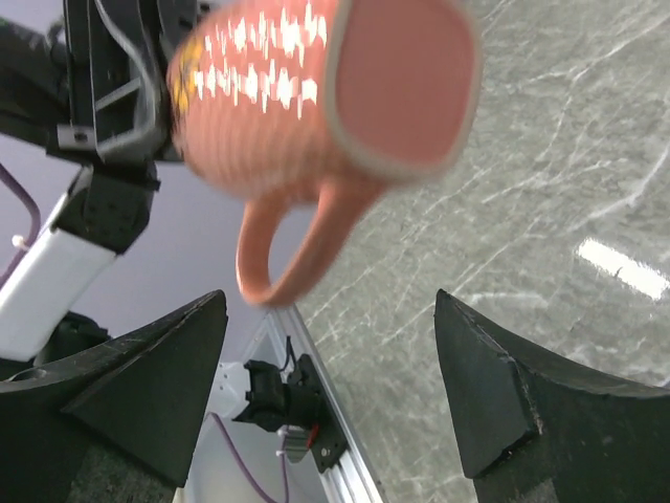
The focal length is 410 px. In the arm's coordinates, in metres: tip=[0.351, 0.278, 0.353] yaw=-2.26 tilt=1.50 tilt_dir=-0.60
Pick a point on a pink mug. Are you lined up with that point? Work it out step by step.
Pink mug: pixel (331, 104)
Where the gripper would land if lowered vertically: (328, 300)
Gap right in the image: about 0.061 m
Gap up in the image: about 0.011 m
Image right, in the arm's axes = (cos(yaw), sin(yaw)) = (cos(-2.26), sin(-2.26)) = (-0.636, -0.772)
Image up, in the arm's axes = (-sin(yaw), cos(yaw)) = (0.772, -0.636)
Move = gap right * image right + gap up * image up = 0.061 * (-0.636, -0.772) + 0.011 * (0.772, -0.636) = (-0.030, -0.054) m
Target = tip + move = (0.351, 0.278) + (-0.030, -0.054) = (0.321, 0.224) m
Length of the move = sqrt((-0.030)^2 + (-0.054)^2) = 0.062 m
Lined up (within 0.02 m)? 0.062 >= 0.02, so no
